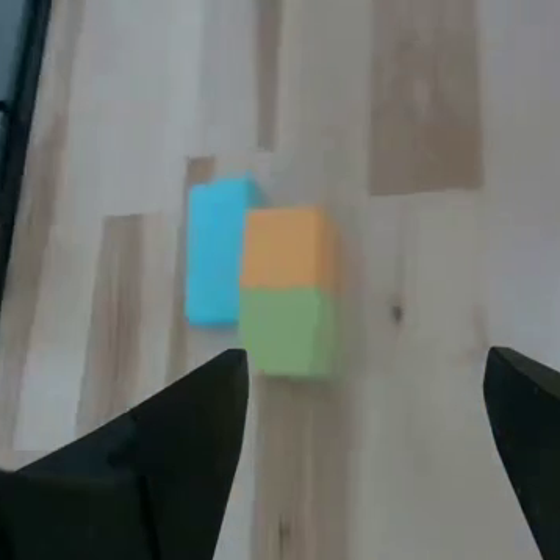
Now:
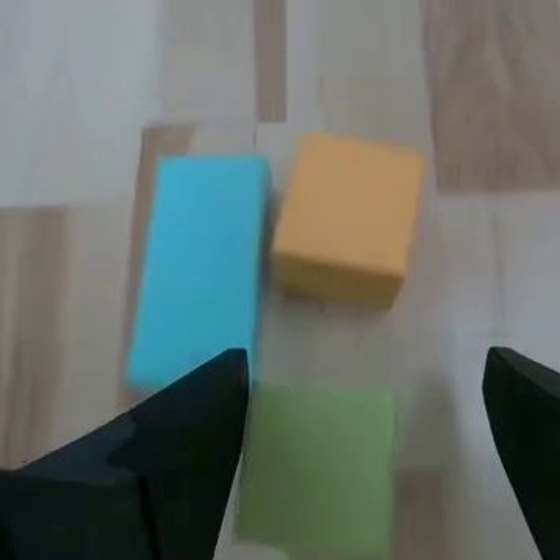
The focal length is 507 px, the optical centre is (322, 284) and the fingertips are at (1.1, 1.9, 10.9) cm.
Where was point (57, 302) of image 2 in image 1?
[139, 277]
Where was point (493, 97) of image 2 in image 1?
[415, 112]
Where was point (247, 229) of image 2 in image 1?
[238, 240]
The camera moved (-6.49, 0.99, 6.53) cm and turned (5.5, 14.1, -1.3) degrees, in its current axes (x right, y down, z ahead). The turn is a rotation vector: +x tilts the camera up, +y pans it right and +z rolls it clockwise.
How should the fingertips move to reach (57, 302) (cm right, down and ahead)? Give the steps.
Match in image 1: (139, 277)
Lens distortion: small
Without the rotation = (139, 277) rotated by (-5.5, -14.1, 1.3) degrees = (-21, 322)
Shift in x = -21 - 57 = -78 px
Pixels from centre = -21 - 322 = -343 px
Depth = (focal length × move right - pixels from centre × move ahead) / shift = (507 × (-6.49) - (-343) × 6.53) / (-78) = (-3290.43 - (-2239.79)) / (-78) = -1050.64 / (-78) = 13.5 cm
Right of the camera = (x - centre x) × depth / focal length = (57 - 322) × 13.5 / 507 = -7.1 cm
Down from the camera = (y - centre y) × depth / focal length = (302 - 284) × 13.5 / 507 = 0.5 cm
Offset = (right, down, depth) - fingertips = (-7.1, 0.5, 13.5) - (1.1, 1.9, 10.9) = (-8.2, -1.4, 2.6) cm
Between the fingers? no
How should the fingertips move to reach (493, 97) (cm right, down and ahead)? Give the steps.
Match in image 1: (415, 112)
Lens distortion: small
Without the rotation = (415, 112) rotated by (-5.5, -14.1, 1.3) degrees = (291, 168)
Shift in x = 291 - 493 = -202 px
Pixels from centre = 291 - 322 = -31 px
Depth = (focal length × move right - pixels from centre × move ahead) / shift = (507 × (-6.49) - (-31) × 6.53) / (-202) = (-3290.43 - (-202.43)) / (-202) = -3088 / (-202) = 15.3 cm
Right of the camera = (x - centre x) × depth / focal length = (493 - 322) × 15.3 / 507 = 5.2 cm
Down from the camera = (y - centre y) × depth / focal length = (97 - 284) × 15.3 / 507 = -5.6 cm
Offset = (right, down, depth) - fingertips = (5.2, -5.6, 15.3) - (1.1, 1.9, 10.9) = (4.1, -7.5, 4.4) cm
Between the fingers? no
